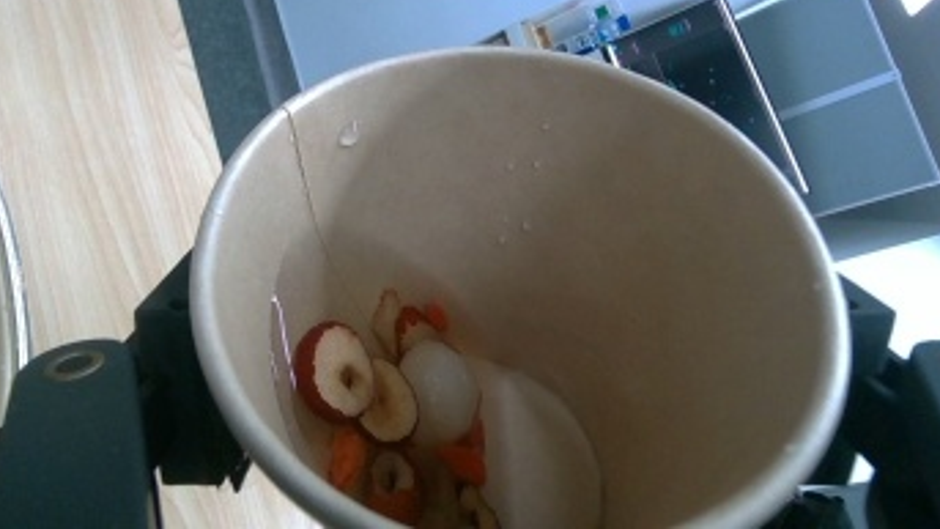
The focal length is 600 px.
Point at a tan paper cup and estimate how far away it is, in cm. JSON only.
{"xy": [565, 283], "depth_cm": 11.7}
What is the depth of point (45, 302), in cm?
32.1
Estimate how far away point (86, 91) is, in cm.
39.4
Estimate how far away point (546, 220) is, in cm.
11.3
